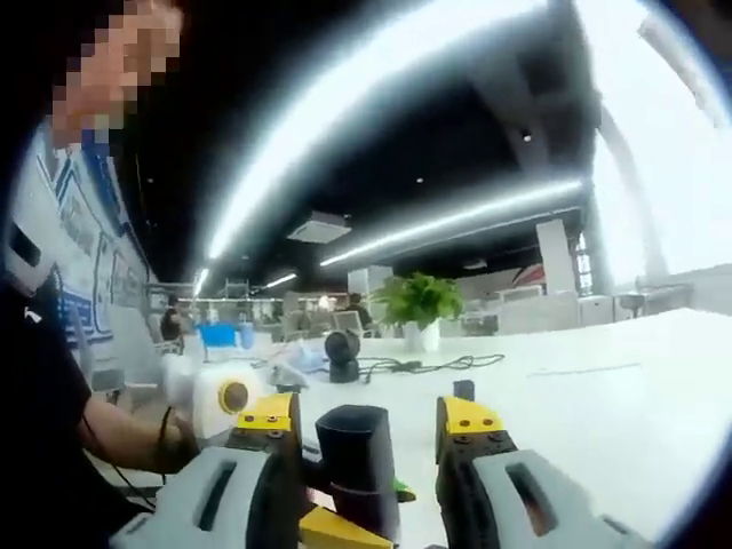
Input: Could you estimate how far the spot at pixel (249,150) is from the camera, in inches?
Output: 79.6 inches.
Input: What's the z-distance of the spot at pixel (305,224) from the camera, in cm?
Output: 372.3 centimetres.
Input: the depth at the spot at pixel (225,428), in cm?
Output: 11.9 centimetres.
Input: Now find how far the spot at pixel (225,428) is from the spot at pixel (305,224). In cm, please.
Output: 389.0 centimetres.
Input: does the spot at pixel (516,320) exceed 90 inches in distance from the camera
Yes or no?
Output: No.
